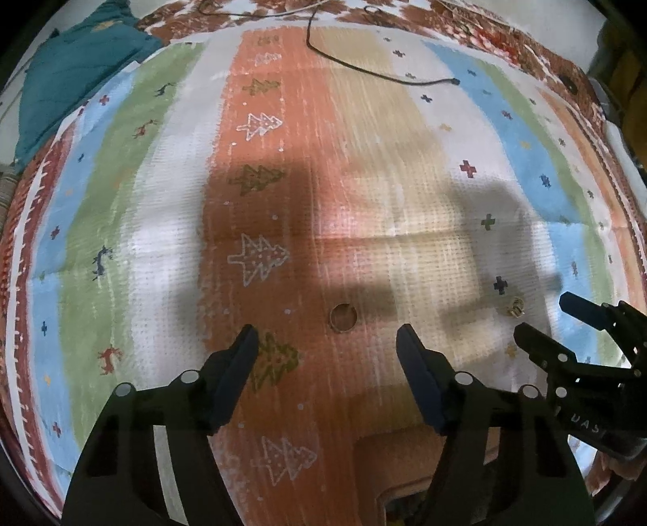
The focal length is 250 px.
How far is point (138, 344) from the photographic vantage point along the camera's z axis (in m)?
0.135

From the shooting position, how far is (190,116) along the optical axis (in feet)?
0.639

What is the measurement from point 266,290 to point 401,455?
14.9cm

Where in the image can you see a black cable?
(368, 72)

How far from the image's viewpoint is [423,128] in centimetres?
21.0

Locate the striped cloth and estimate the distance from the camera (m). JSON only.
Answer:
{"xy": [170, 226], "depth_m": 0.158}

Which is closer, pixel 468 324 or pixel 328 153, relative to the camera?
pixel 468 324

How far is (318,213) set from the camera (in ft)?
0.573

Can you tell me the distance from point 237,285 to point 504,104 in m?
0.445

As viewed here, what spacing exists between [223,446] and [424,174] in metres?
0.257

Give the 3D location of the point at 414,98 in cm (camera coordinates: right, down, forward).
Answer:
(9.9, -19.3, 22.5)

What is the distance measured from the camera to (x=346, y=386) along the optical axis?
0.472 ft

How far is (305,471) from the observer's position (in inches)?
4.73

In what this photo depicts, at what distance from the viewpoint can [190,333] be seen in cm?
14.1

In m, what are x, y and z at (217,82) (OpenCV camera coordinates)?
(-0.131, -0.218, 0.212)

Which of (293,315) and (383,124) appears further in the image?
(383,124)

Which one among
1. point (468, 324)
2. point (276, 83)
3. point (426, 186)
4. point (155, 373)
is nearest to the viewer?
point (155, 373)

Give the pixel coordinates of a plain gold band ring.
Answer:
[343, 318]

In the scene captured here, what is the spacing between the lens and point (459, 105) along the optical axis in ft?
0.760

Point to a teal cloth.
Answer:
[72,77]

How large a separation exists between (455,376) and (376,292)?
0.094 m

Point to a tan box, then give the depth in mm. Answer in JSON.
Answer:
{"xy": [404, 457], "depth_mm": 130}
